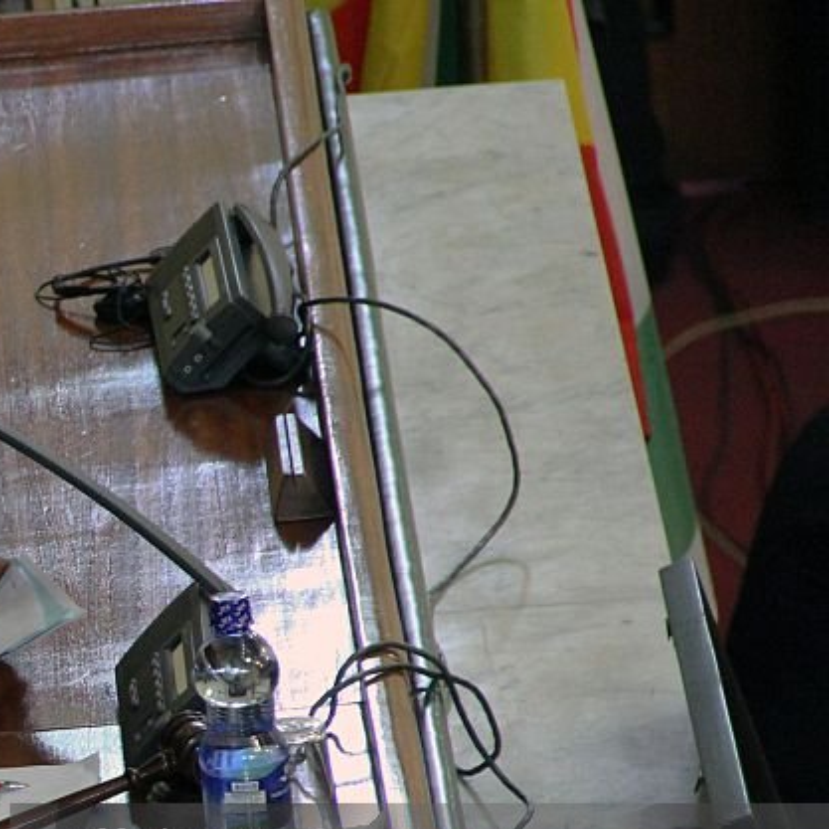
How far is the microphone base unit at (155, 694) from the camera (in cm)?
824.3
